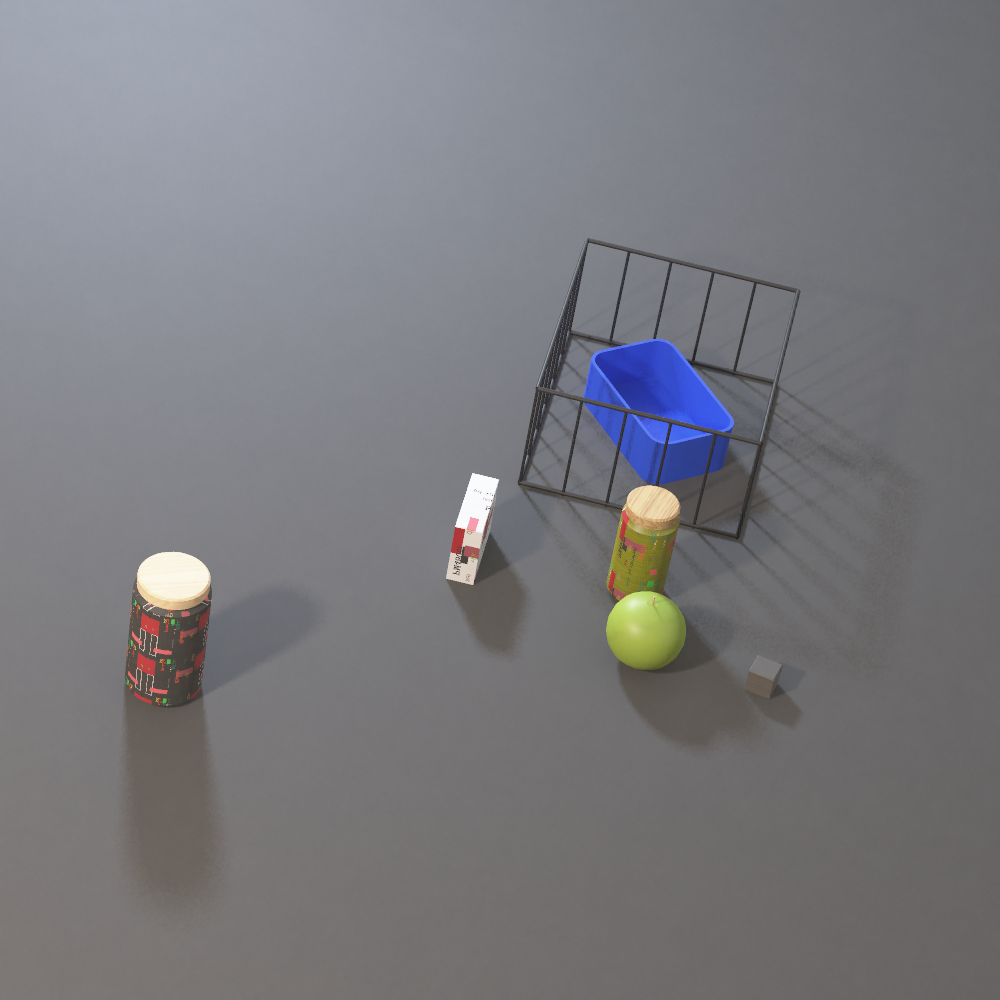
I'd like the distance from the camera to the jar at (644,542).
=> around 11.4 feet
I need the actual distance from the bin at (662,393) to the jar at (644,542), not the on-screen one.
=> around 1.2 feet
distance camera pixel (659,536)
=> around 11.4 feet
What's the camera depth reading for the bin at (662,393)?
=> around 12.5 feet
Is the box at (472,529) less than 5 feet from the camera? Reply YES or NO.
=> NO
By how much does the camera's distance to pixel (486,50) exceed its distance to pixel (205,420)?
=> around 2.0 feet
